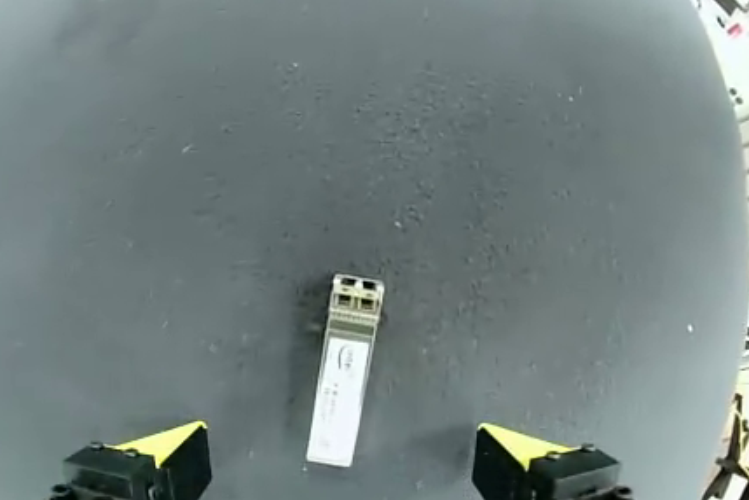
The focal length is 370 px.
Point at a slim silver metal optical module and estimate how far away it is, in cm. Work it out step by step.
Position in the image: (355, 296)
Endpoints: (322, 367), (366, 374)
Span in pixels = √((366 − 322)² + (374 − 367)²) = 45 px
Real span ≈ 1.2 cm
Distance from the camera = focal length × real span / span in pixels = 370 × 1.2 / 45 = 9.9 cm
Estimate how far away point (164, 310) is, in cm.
10.6
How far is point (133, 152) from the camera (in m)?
0.11
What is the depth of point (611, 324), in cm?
10.4
